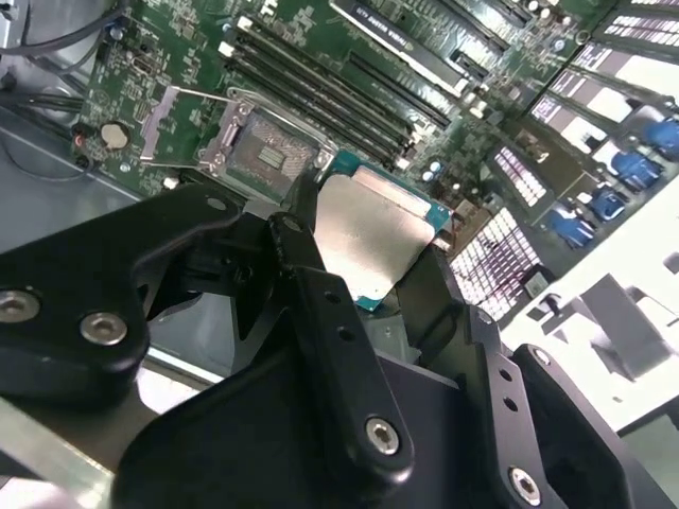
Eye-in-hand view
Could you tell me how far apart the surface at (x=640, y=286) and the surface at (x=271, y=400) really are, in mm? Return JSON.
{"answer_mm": 457}
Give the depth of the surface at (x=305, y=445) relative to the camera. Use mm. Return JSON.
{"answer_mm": 64}
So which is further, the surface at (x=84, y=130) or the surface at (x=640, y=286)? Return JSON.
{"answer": "surface at (x=640, y=286)"}
